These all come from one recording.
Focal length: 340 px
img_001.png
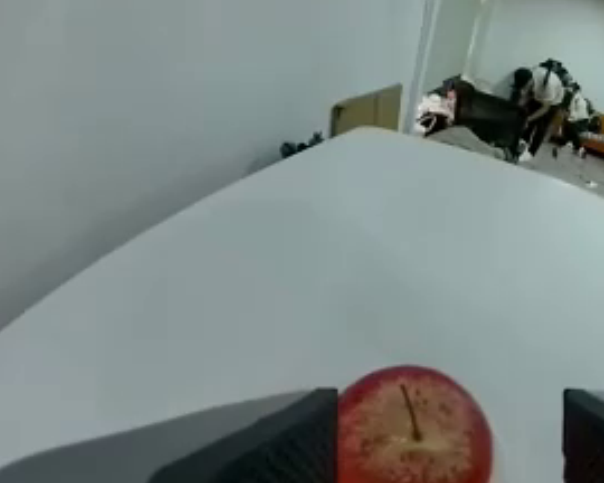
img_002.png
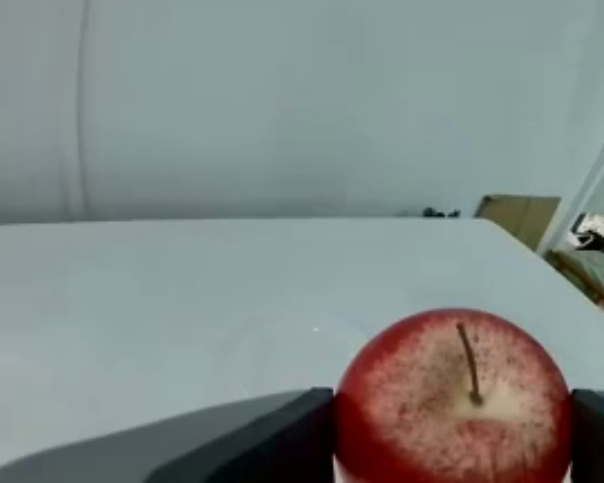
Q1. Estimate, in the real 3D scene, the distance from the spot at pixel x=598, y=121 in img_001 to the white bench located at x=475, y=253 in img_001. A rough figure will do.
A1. Roughly 5645 millimetres

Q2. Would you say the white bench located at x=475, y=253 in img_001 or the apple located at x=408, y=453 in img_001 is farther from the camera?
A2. The white bench

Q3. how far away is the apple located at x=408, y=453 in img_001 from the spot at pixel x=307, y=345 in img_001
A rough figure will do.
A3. Roughly 148 millimetres

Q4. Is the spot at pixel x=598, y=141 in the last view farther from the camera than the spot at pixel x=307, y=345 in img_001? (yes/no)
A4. Yes

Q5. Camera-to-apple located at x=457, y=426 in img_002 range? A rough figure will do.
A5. Roughly 68 millimetres

